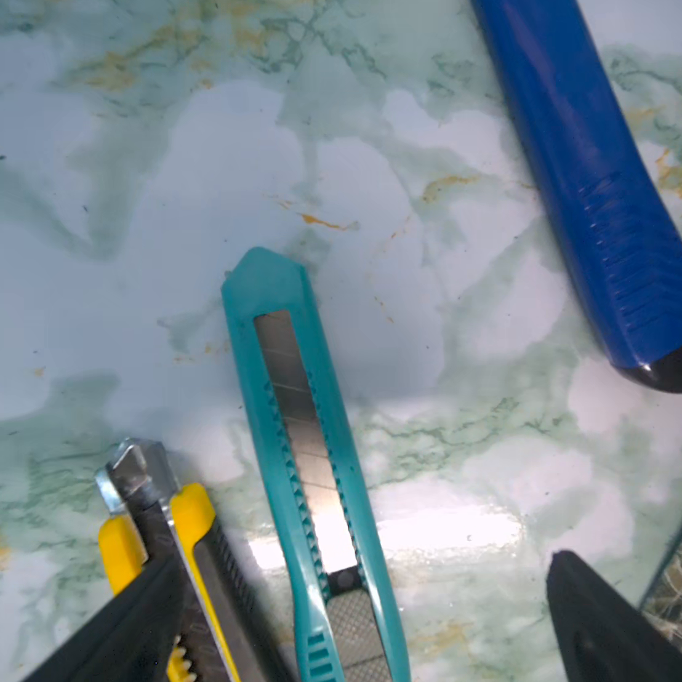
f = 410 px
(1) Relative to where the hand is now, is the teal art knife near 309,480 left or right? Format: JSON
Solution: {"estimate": "left"}
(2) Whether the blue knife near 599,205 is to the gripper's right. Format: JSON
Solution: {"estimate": true}
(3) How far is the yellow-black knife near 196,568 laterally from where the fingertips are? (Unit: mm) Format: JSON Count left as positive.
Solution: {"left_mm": 45}
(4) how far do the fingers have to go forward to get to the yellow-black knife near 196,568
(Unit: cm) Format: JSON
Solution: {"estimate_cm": 1.3}
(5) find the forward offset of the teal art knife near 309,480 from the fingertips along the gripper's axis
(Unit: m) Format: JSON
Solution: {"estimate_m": 0.026}
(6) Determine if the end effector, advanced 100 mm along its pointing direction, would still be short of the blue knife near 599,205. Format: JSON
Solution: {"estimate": false}
